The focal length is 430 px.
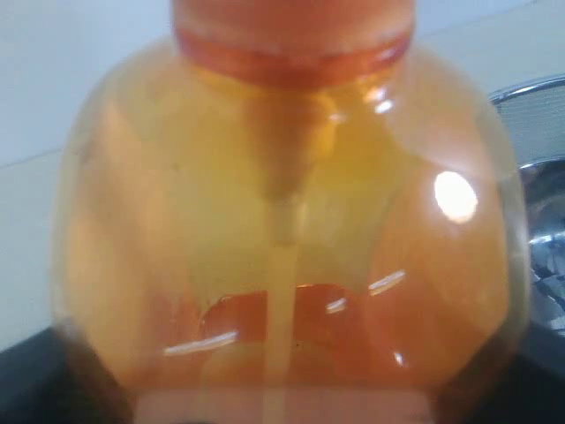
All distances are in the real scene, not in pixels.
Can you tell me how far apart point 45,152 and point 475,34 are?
0.458m

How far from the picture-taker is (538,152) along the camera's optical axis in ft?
0.890

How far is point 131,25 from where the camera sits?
39.2 centimetres

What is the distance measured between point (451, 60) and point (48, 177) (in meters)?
0.407

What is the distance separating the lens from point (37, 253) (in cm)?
35.8

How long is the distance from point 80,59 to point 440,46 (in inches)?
13.66

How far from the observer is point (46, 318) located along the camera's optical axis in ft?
1.008

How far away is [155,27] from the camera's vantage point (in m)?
0.397

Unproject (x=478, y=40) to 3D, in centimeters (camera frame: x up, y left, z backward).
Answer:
(14.9, -19.4, -42.9)

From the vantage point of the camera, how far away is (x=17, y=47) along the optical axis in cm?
38.9

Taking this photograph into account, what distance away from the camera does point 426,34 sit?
450mm

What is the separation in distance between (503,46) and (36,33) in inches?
16.68

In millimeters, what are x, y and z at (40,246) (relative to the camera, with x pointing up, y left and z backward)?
(-44, 199, -363)

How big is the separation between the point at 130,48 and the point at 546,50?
14.88 inches

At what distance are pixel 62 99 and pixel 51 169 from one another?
0.233ft

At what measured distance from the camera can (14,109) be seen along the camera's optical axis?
1.410 ft

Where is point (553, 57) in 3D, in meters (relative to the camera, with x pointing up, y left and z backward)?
(0.118, -0.240, -0.385)

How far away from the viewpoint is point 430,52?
1.423 feet
